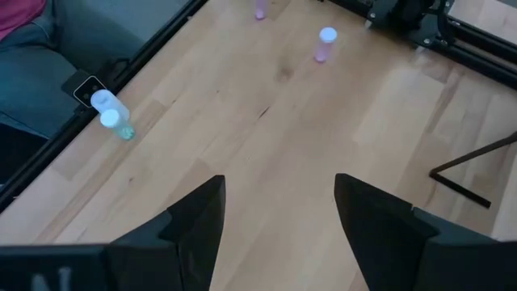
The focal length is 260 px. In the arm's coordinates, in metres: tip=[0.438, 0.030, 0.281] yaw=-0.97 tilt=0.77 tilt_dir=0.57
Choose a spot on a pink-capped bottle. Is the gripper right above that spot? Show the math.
Pink-capped bottle: at (327, 42)
Spot straight below the gripper: (261, 237)
Offset right in the picture: about 0.106 m
Offset up in the picture: about 0.297 m
Picture right, in the arm's axes = (cos(yaw), sin(yaw)) = (cos(-0.97), sin(-0.97)) = (0.565, -0.825)
Picture up, in the arm's axes = (-sin(yaw), cos(yaw)) = (0.825, 0.565)
Move = offset right * picture right + offset up * picture up = 0.106 * (0.565, -0.825) + 0.297 * (0.825, 0.565) = (0.305, 0.080) m
Goal = tip + move = (0.438, 0.030) + (0.305, 0.080) = (0.743, 0.110) m
Length of the move = sqrt(0.305^2 + 0.080^2) = 0.315 m
Lined up (within 0.02 m)? 0.315 >= 0.02, so no
